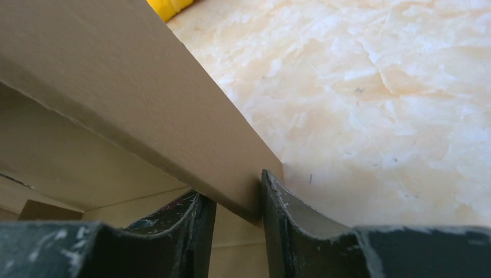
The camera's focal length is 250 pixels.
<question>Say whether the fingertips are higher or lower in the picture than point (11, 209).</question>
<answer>In the picture, the fingertips appear higher than point (11, 209).</answer>
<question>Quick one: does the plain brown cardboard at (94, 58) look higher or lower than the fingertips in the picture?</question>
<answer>The plain brown cardboard at (94, 58) is higher in the picture.</answer>
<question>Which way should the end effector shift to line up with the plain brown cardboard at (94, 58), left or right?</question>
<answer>I'd say left.</answer>
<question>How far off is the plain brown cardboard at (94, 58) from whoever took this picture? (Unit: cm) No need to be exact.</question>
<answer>I'd say 7 centimetres.</answer>
